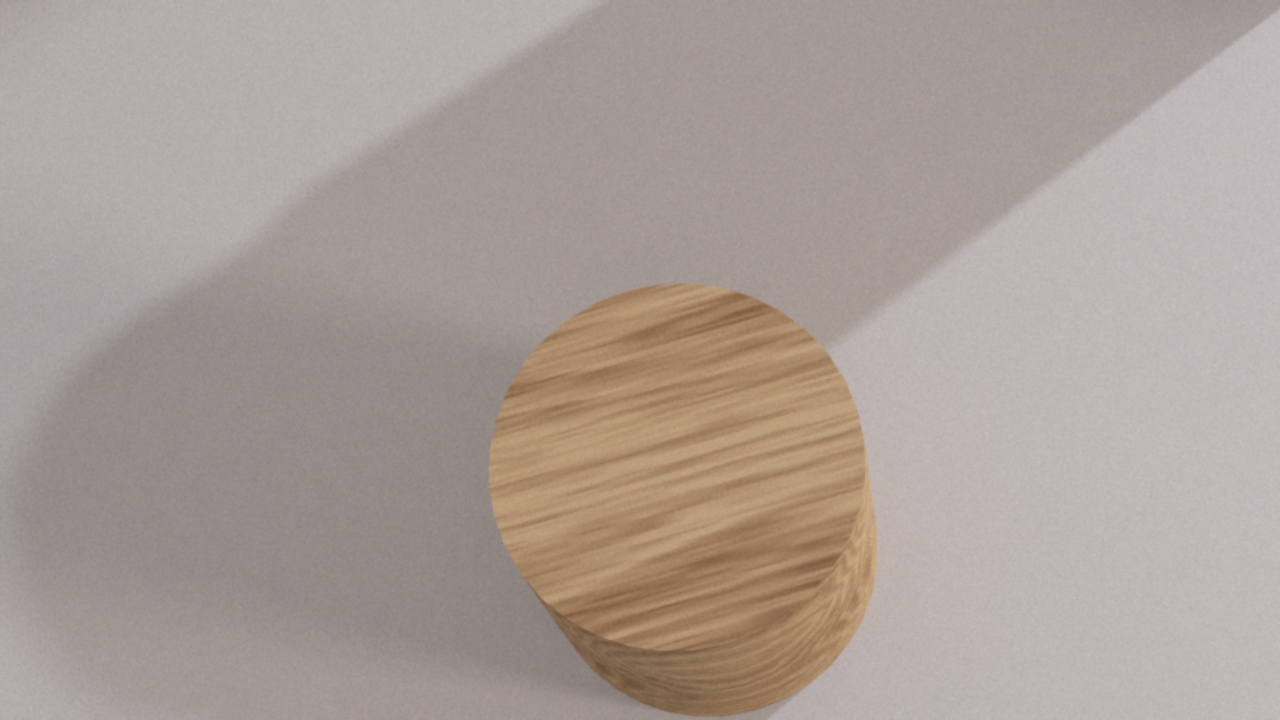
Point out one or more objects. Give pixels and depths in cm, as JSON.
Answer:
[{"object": "cylinder", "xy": [689, 497], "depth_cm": 39.7}]

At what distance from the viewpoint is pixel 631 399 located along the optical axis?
0.40 m

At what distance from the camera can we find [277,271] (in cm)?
47.1

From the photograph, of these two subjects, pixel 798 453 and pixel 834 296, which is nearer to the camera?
pixel 798 453

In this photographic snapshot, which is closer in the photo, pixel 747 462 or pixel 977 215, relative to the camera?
pixel 747 462

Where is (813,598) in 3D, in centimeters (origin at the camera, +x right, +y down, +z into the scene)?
(2.3, 3.2, 39.6)

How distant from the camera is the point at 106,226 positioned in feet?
1.56

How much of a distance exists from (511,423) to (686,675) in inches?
1.68

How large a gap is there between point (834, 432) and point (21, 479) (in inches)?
5.54

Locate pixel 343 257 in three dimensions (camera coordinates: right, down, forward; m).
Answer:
(-0.047, -0.016, 0.471)

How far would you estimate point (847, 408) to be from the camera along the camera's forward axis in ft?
1.31

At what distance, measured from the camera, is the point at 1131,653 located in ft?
1.45

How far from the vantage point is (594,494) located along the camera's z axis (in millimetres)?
399

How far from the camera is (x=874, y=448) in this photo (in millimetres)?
453

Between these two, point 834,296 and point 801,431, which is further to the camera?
point 834,296

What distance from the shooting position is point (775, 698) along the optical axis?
0.44 meters

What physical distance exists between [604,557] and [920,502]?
0.07m
